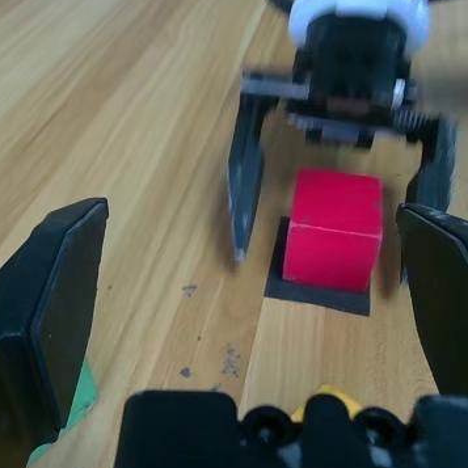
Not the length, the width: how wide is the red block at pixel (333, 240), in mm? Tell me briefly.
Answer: Probably around 38 mm.
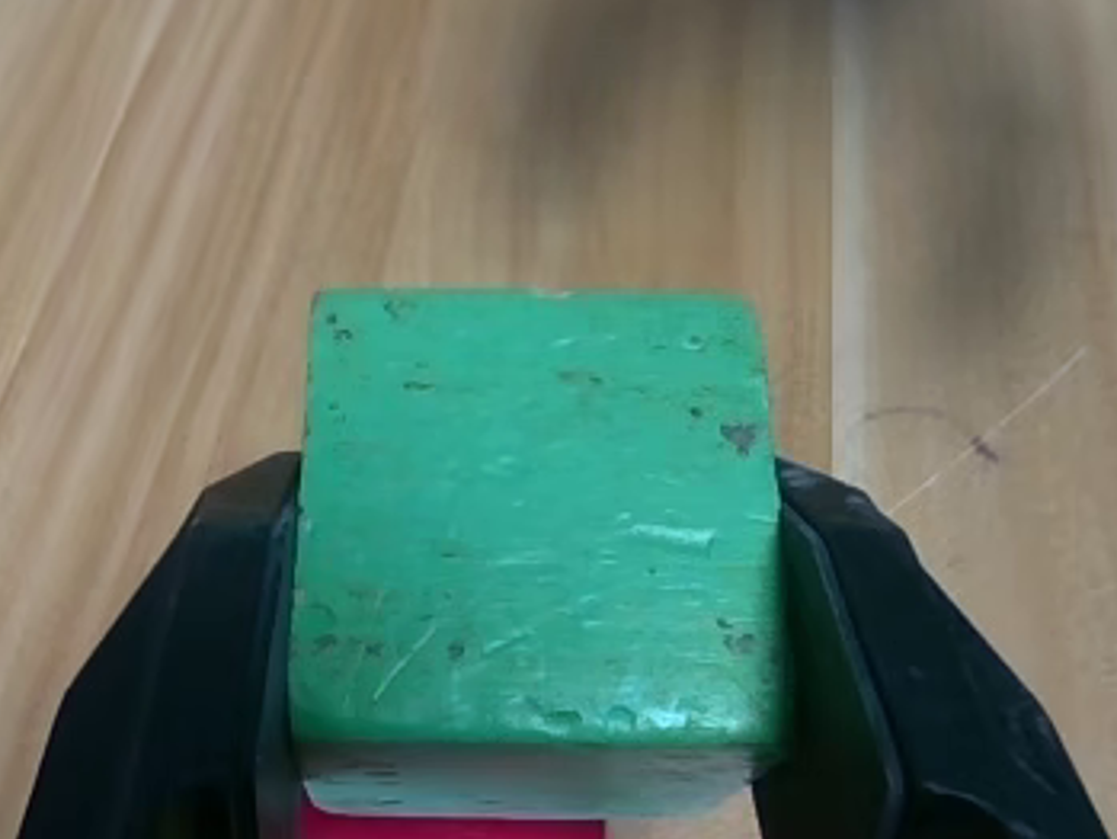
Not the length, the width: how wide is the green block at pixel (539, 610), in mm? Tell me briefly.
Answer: Probably around 38 mm.
